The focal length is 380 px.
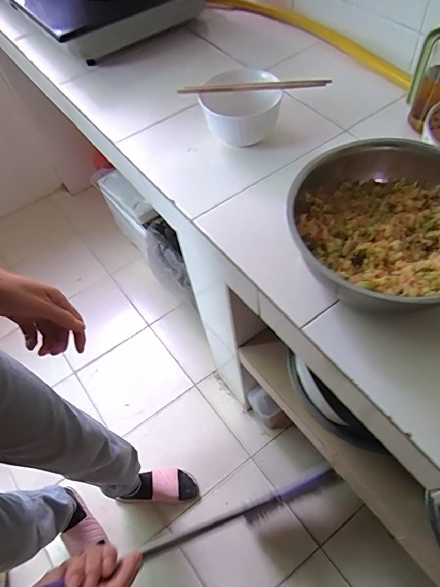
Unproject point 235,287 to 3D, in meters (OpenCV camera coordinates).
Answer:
(0.027, -0.002, 0.602)

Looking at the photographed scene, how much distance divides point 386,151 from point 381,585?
3.342 feet

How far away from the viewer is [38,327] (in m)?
0.498

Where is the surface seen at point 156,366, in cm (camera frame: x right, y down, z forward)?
(-21.6, 27.0, 131.6)

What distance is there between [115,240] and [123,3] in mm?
893

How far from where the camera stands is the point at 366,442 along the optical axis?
1.838 ft

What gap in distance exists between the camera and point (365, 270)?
0.481 m

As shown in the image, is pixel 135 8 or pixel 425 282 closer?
pixel 425 282

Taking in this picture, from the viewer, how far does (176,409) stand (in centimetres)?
120.3

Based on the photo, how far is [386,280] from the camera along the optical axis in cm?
45.7

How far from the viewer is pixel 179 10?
982 millimetres

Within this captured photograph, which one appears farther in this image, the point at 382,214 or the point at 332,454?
the point at 332,454

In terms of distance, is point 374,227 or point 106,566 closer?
point 106,566

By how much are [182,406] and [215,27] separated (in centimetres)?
104.0

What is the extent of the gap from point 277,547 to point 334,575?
0.167 m

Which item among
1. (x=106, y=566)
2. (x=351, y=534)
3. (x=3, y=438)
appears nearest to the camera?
(x=106, y=566)

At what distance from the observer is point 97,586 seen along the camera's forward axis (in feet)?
1.059

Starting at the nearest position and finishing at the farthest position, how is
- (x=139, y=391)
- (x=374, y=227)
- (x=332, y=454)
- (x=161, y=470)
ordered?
(x=374, y=227)
(x=332, y=454)
(x=161, y=470)
(x=139, y=391)

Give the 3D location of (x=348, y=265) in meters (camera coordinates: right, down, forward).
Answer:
(0.170, -0.032, 0.491)

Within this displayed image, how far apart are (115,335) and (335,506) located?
3.140ft

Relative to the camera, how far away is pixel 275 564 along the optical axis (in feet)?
2.964

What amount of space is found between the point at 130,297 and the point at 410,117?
112.9 cm

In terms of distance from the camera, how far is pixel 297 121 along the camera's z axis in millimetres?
779
